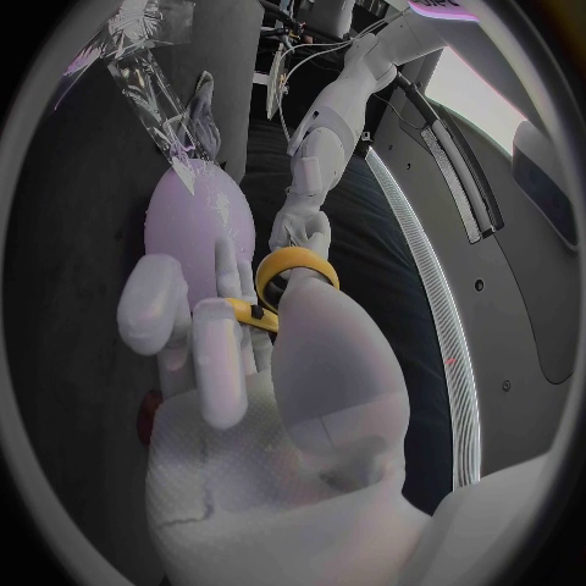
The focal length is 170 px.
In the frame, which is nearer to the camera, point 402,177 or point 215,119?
point 215,119

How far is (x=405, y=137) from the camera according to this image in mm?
1401

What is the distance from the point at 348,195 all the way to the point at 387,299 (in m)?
0.937

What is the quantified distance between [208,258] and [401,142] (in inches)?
100.26

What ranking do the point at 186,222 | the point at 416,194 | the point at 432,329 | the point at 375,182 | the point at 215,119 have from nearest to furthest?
1. the point at 186,222
2. the point at 215,119
3. the point at 432,329
4. the point at 416,194
5. the point at 375,182

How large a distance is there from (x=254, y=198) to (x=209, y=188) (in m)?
1.097

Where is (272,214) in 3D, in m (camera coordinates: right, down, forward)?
(-0.106, -0.435, 1.096)

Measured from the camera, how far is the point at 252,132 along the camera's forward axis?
5.631 ft

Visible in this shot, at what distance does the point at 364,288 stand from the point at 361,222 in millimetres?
598

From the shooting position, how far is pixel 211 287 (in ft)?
0.576

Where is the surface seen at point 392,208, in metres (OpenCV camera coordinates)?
(1.271, -0.821, 1.674)

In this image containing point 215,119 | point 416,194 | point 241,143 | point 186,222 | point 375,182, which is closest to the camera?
point 186,222

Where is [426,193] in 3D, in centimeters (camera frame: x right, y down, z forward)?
(140.4, -80.3, 120.5)

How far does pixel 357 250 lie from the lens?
1179 mm

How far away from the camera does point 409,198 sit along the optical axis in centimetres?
142.3

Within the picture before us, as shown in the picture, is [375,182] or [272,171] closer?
[272,171]

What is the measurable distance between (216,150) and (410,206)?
6.319ft

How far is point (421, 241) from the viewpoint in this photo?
1274 mm

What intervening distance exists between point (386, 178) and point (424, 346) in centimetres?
176.5

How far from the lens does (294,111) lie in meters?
1.925

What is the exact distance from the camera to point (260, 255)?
90.9cm

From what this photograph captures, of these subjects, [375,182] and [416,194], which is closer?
[416,194]

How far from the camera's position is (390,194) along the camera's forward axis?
1.715m
